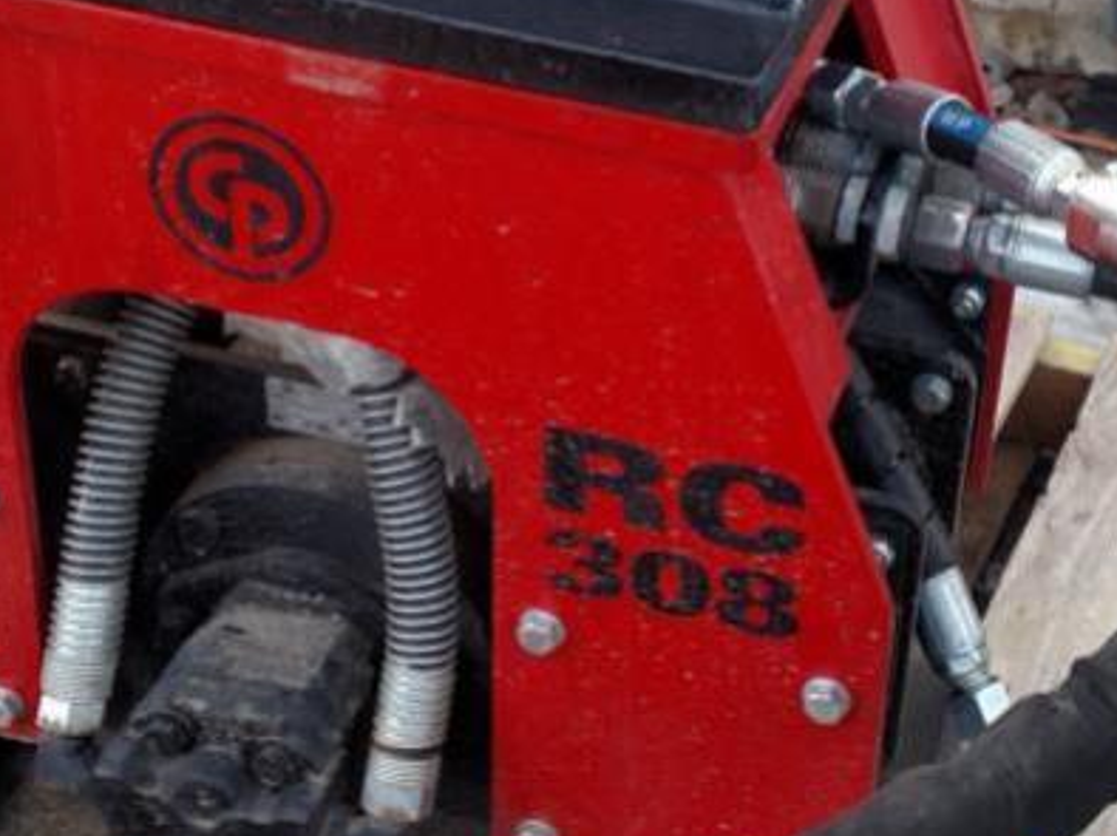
Estimate the distance between the camera and the red painted side panel @ column 423, row 259. In m, please.
1.9 meters

Can you tell whether the coiled hose @ column 409, row 610 is broader than 0.015 meters? Return a boolean.
true

Jaw opening for the chicago pneumatic cp logo, in m?
0.1 meters

